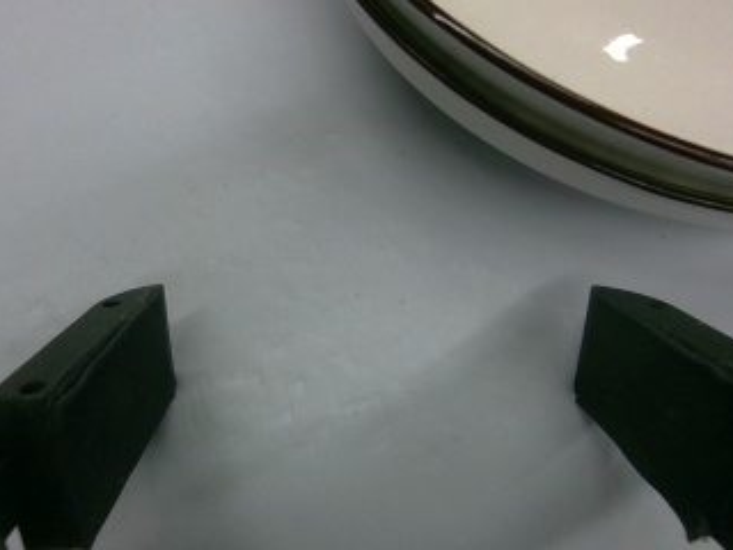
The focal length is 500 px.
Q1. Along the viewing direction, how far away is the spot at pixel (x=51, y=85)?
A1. 11.9 cm

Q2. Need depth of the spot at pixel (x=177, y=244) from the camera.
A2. 10.8 cm

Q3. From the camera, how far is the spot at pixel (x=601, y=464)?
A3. 10.0 cm

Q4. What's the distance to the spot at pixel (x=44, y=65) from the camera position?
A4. 12.0 cm

